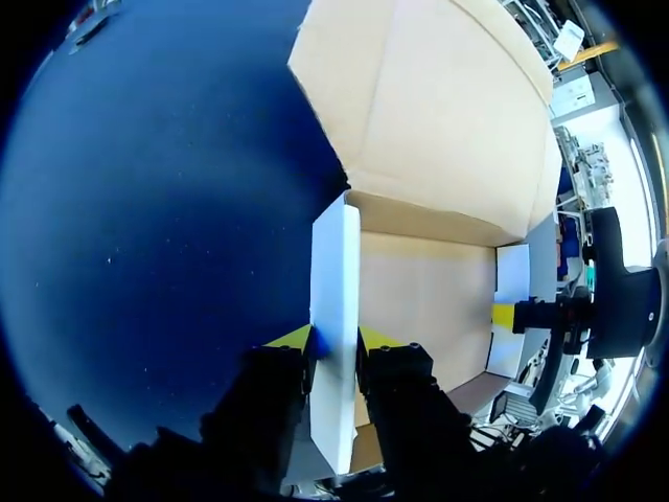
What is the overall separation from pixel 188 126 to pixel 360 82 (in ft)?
0.322

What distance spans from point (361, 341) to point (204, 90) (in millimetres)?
171

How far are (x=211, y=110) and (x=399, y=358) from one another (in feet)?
0.524

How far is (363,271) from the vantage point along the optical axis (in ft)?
0.392

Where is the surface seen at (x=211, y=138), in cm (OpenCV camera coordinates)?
(-6.9, -5.9, 9.8)

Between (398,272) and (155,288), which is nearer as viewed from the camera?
(155,288)

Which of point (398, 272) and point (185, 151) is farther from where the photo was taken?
point (398, 272)

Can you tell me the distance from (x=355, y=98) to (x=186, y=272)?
4.22 inches

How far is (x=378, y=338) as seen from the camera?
91mm

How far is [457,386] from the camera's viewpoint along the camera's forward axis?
15.0cm

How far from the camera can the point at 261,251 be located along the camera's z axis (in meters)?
0.105

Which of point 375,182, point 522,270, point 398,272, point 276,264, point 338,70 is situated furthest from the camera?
point 522,270

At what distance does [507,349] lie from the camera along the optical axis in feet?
0.487

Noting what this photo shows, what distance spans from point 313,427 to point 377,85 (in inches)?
7.01

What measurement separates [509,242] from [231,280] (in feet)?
0.716

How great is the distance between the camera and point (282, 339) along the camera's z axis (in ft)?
0.298

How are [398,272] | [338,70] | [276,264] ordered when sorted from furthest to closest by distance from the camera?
[398,272]
[276,264]
[338,70]

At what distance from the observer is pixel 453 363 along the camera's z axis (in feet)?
0.483

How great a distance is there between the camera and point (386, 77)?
6.9 centimetres

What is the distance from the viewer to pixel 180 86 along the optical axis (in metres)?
0.089

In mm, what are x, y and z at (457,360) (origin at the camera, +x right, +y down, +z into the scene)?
(103, 99, 149)

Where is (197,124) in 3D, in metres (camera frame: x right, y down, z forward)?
(-0.080, -0.069, 0.095)

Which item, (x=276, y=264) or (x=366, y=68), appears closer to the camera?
(x=366, y=68)
